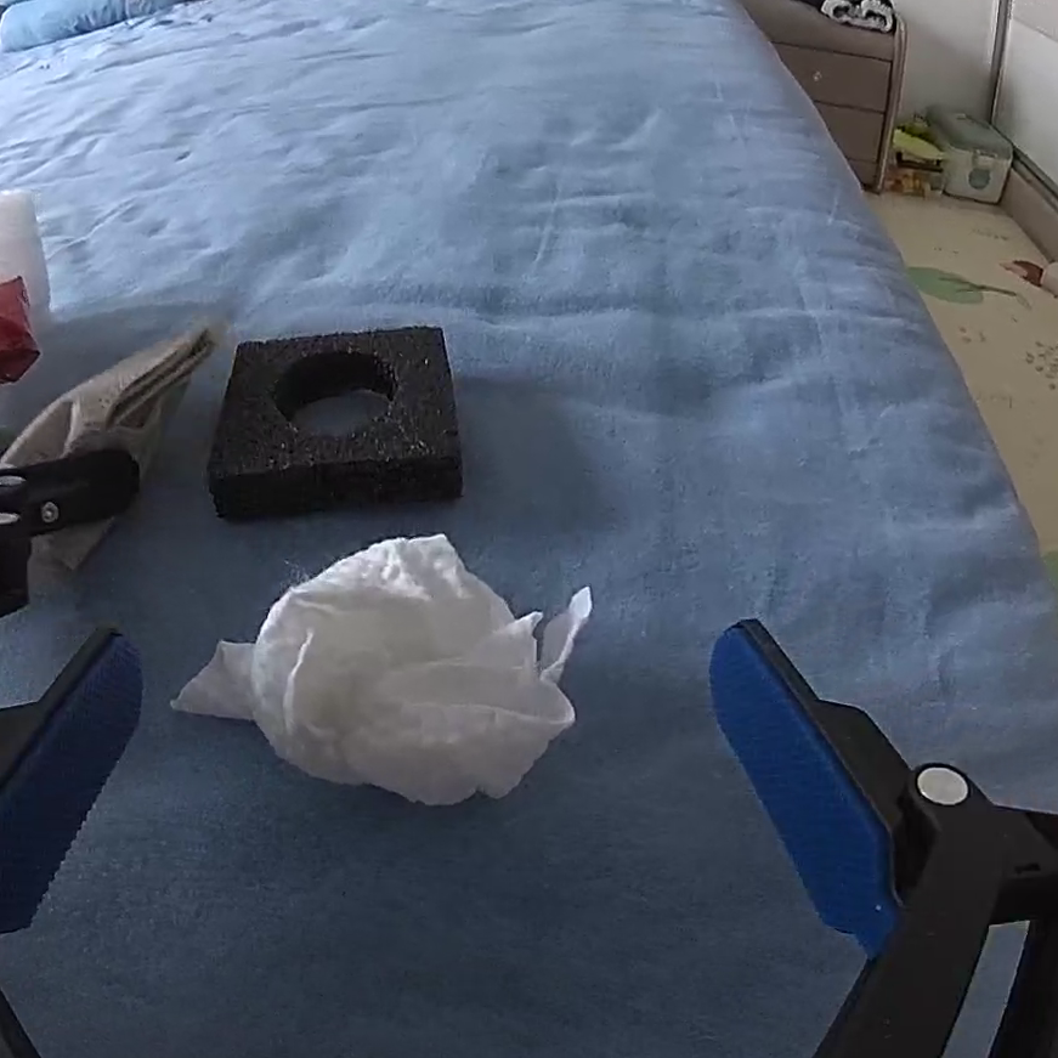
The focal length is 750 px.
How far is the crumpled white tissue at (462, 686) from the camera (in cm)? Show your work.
True size ≈ 5.4 cm
Endpoints: (266, 615), (571, 726)
Size in pixels = √((571 − 266)² + (726 − 615)²) = 325 px
Distance from the camera = focal length × true size / size in pixels = 750 × 5.4 / 325 = 12.5 cm
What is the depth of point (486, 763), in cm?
11.3
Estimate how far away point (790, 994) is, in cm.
9.2
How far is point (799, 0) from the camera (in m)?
1.391
